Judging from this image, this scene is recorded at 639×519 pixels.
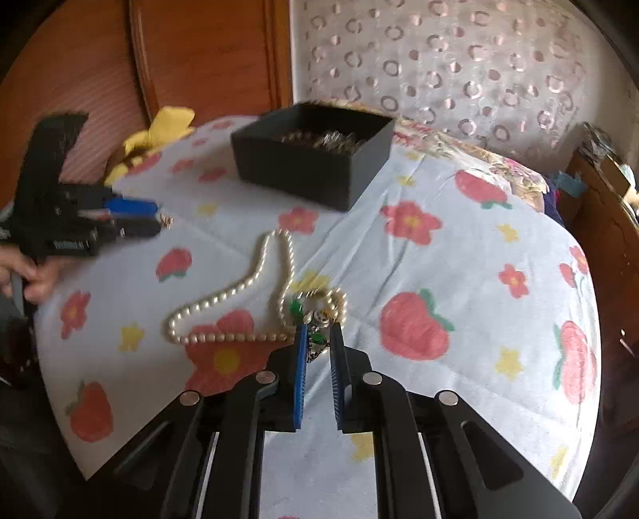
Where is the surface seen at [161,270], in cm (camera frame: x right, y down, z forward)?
(-12.8, 0.1, 17.2)

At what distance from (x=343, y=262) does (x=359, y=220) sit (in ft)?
0.157

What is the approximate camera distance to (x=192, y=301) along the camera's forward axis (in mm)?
155

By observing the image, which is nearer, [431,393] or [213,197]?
[431,393]

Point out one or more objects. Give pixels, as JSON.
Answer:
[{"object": "pearl necklace", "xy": [239, 291]}, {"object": "wooden headboard", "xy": [199, 60]}]

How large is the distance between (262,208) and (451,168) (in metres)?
0.240

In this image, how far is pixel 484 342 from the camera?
0.131 m

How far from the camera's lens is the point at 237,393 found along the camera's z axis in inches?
2.62

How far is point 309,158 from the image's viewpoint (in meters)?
0.179

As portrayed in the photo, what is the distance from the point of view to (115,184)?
11.04 inches

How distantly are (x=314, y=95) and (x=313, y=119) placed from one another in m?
2.079

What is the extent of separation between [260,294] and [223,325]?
1.26 inches

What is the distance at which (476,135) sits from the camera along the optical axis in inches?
55.41

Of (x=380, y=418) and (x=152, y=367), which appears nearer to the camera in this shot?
(x=380, y=418)

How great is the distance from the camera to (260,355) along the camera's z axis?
13.3 cm

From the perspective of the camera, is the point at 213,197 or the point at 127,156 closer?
the point at 213,197

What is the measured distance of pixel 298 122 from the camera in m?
0.272

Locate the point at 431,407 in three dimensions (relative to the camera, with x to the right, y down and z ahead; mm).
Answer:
(37, 45, 65)
